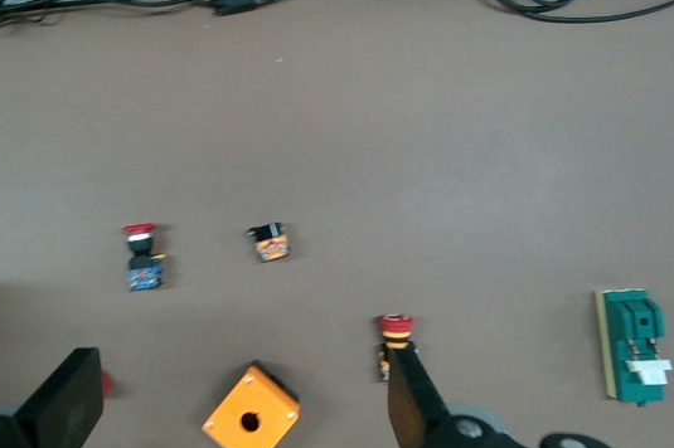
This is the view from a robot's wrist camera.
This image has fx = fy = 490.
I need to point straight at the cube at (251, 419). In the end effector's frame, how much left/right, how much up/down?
In the gripper's own frame, pointing the fingers straight at the cube at (251, 419) calls for a shift of 2.8 centimetres to the left and 21.0 centimetres down.
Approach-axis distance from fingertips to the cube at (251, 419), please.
Still 34.8 centimetres.
